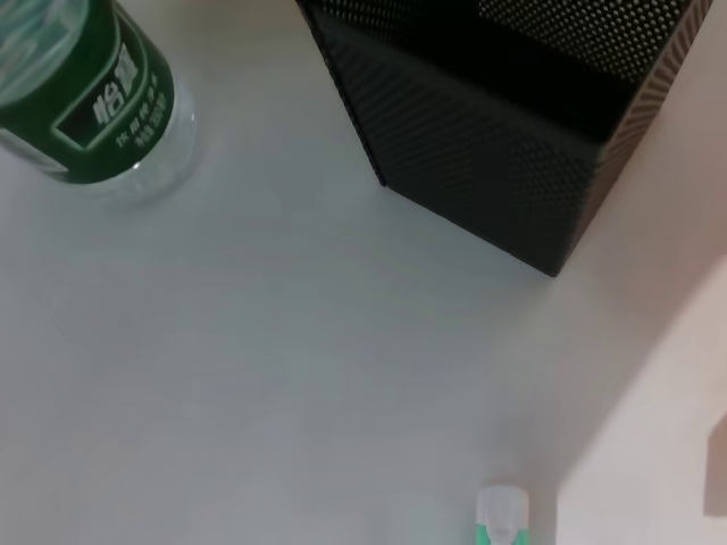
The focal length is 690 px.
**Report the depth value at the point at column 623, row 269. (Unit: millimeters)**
around 226 mm

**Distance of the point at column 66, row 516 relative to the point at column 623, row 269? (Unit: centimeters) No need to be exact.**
around 20 cm

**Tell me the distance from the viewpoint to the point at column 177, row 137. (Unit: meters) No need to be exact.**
around 0.25 m

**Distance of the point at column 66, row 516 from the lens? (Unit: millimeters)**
around 237 mm

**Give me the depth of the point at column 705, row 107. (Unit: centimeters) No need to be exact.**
around 23 cm

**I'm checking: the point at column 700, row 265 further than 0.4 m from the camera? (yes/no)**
no

